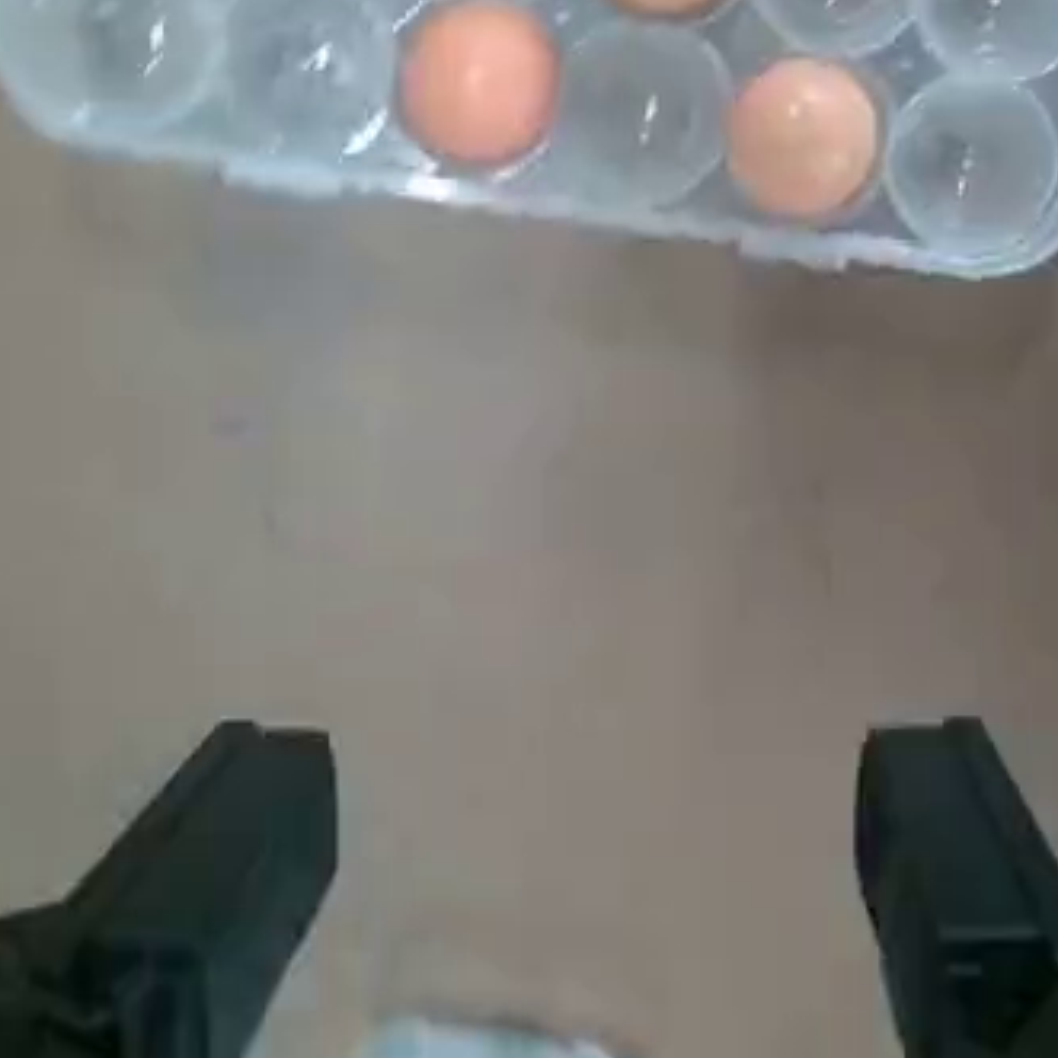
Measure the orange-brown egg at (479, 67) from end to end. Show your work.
Real span ≈ 4.3 cm
Endpoints: (479, 1), (479, 164)
Span in pixels = 164 - 1 = 163 px
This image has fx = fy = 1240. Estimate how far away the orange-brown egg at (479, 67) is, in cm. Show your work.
Distance from the camera = focal length · real span / span in pixels = 1240 · 4.3 / 163 = 32.7 cm
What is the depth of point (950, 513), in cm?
39.9
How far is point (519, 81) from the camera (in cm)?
32.2
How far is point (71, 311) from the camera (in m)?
0.376
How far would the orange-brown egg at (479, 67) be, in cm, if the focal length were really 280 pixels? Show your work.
Distance from the camera = focal length · real span / span in pixels = 280 · 4.3 / 163 = 7.4 cm
